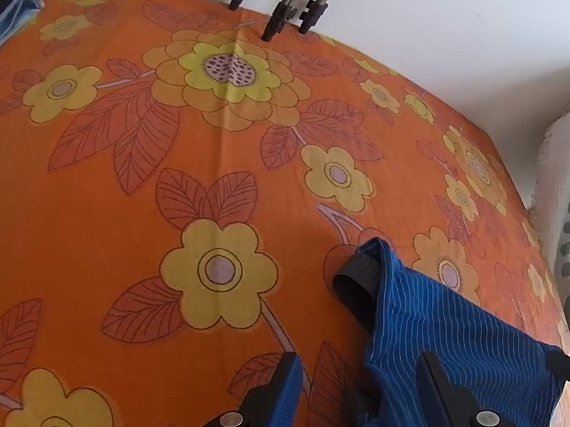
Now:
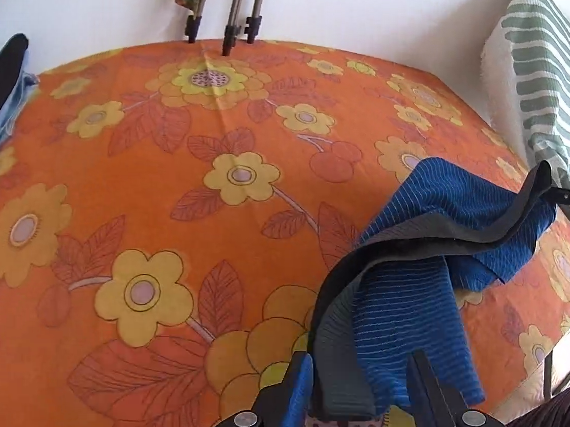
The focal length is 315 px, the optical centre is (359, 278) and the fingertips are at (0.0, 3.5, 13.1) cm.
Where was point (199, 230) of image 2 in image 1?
[140, 365]
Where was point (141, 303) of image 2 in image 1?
out of view
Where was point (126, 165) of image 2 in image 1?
[63, 198]
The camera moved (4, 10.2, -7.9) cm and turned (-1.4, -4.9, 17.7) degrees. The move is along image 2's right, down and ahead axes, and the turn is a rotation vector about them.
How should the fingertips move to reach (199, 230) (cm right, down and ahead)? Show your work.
In image 1: (140, 365)
Lens distortion: too large to triangulate
Estimated depth ≈ 20.8 cm
Right of the camera ≈ -11.8 cm
Down from the camera ≈ -3.5 cm
Offset = (right, down, depth) - fingertips = (-11.8, -3.5, 20.8) - (0.0, 3.5, 13.1) = (-11.8, -7.0, 7.7) cm
Would closing now pinch that exact spot? no
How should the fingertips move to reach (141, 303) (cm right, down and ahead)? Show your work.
In image 1: out of view, so can't triangulate
Estimated depth ≈ 16.5 cm
Right of the camera ≈ -13.9 cm
Down from the camera ≈ 1.6 cm
Offset = (right, down, depth) - fingertips = (-13.9, 1.6, 16.5) - (0.0, 3.5, 13.1) = (-13.9, -1.9, 3.4) cm
Would closing now pinch that exact spot? no
